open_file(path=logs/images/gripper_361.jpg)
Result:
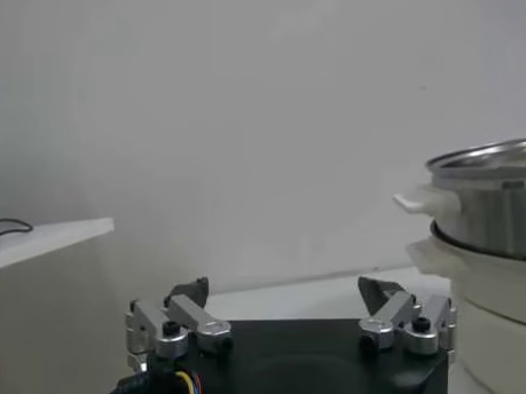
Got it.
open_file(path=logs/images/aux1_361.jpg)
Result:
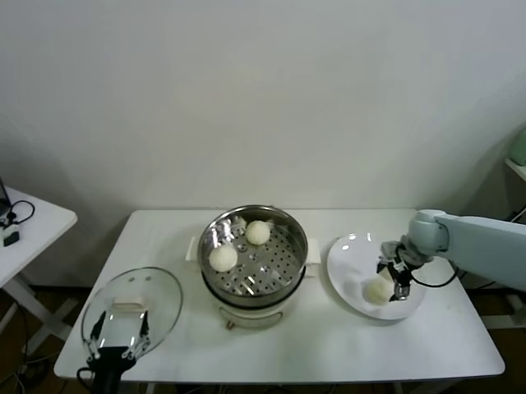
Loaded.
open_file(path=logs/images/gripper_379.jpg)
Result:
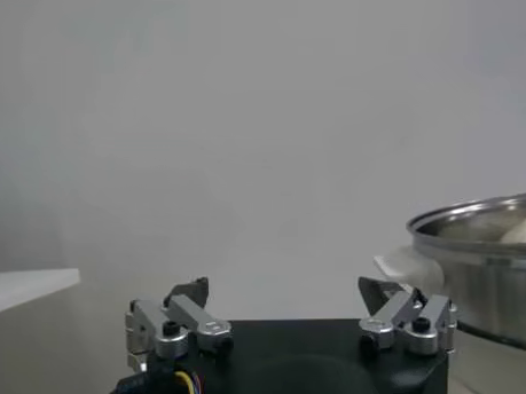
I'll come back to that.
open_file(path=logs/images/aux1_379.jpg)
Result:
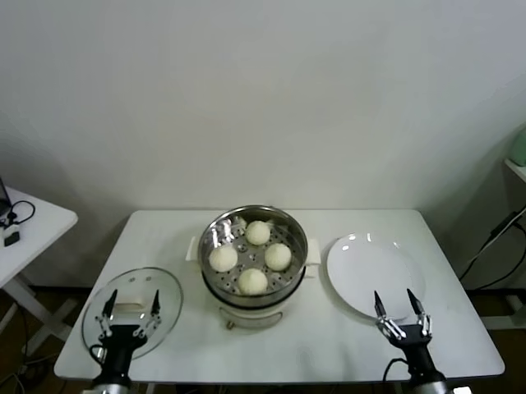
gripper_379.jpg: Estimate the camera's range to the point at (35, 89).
approximately 73.4 cm
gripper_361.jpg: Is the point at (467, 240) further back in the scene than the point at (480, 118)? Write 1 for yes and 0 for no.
0
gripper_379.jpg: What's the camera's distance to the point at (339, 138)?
approximately 68.1 cm
